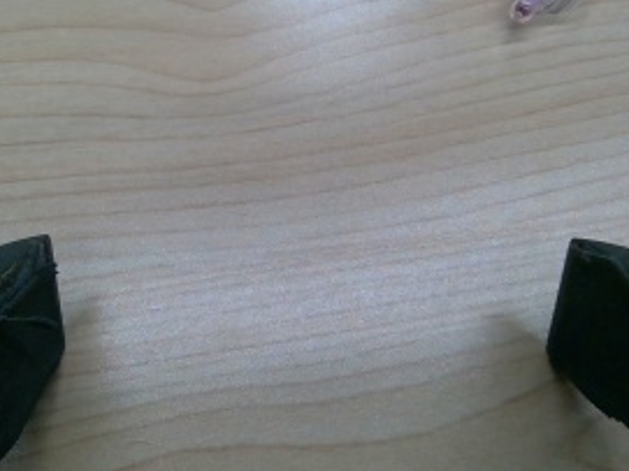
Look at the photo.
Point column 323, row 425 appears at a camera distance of 9 centimeters.
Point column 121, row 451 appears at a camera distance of 8 centimeters.
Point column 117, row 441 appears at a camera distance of 9 centimeters.
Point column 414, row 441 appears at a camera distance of 9 centimeters.
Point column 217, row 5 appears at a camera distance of 13 centimeters.
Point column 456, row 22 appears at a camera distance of 14 centimeters.
